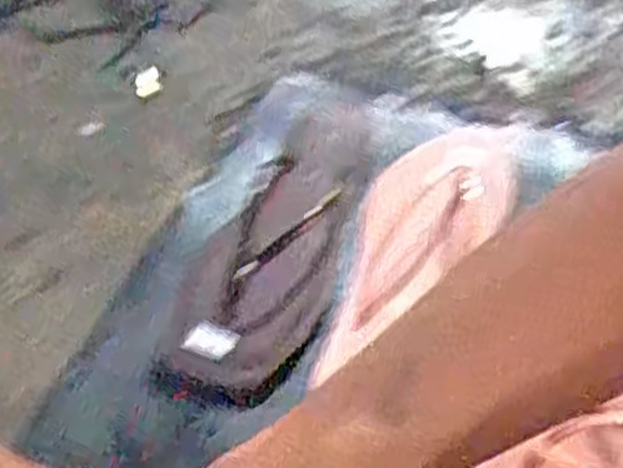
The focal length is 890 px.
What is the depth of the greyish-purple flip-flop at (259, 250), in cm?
56.7
